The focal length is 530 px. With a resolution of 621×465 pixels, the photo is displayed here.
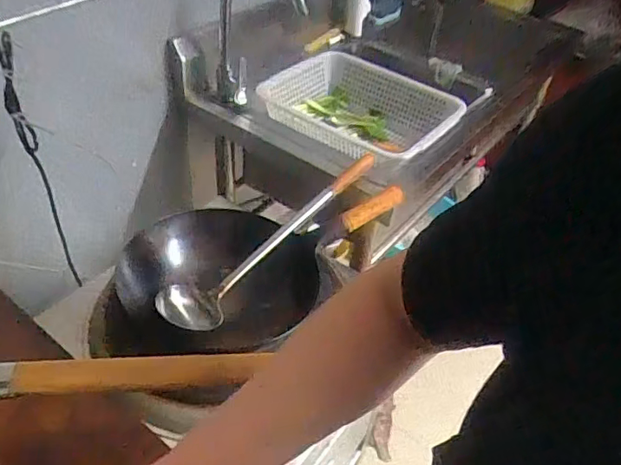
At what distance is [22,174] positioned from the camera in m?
0.97

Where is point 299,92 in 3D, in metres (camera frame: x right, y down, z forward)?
(-0.026, -0.342, 1.305)

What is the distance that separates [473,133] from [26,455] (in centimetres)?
102.8

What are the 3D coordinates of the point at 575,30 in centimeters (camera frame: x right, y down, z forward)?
(71.6, -54.5, 144.6)

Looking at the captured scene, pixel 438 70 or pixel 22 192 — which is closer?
pixel 22 192

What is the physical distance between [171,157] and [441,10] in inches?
39.36

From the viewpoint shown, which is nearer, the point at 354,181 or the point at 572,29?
the point at 354,181

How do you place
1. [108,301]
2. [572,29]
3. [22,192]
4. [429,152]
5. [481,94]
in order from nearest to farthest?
[108,301], [22,192], [429,152], [481,94], [572,29]

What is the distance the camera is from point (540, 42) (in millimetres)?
1389

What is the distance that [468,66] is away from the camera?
1.32 metres

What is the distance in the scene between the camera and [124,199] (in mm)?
1140

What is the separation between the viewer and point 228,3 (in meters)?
1.06

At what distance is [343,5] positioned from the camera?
137.8 cm

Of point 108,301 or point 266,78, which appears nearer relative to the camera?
point 108,301

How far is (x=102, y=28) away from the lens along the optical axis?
100.9 centimetres

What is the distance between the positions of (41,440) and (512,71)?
124.3 cm

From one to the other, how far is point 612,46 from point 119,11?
4.476 feet

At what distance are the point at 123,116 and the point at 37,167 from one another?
249 millimetres

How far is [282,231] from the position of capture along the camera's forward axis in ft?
3.02

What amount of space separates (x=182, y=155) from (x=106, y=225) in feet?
0.75

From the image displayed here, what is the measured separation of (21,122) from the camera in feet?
2.90

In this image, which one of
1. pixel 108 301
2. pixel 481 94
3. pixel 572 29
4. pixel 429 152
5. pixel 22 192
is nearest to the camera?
pixel 108 301

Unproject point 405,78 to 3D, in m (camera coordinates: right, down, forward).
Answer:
(0.230, -0.372, 1.294)
